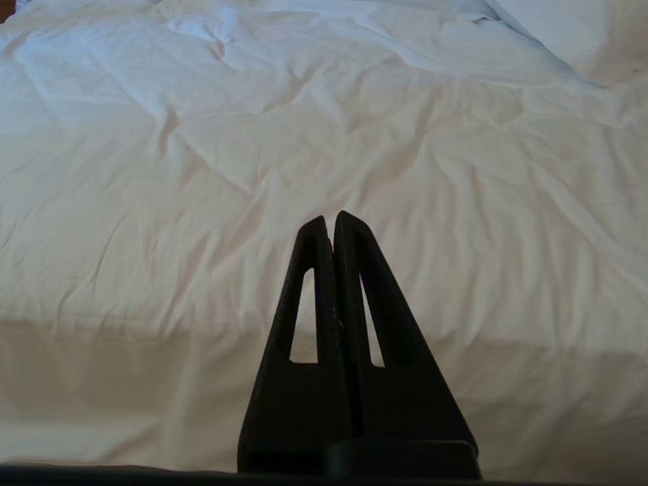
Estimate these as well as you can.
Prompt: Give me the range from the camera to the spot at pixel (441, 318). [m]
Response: ~0.356 m

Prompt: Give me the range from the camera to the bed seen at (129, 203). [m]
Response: ~0.423 m

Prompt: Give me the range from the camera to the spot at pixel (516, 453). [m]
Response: ~0.420 m

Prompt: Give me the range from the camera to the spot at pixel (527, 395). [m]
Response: ~0.373 m

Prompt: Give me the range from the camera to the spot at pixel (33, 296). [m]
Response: ~0.368 m

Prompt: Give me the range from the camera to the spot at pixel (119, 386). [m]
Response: ~0.420 m

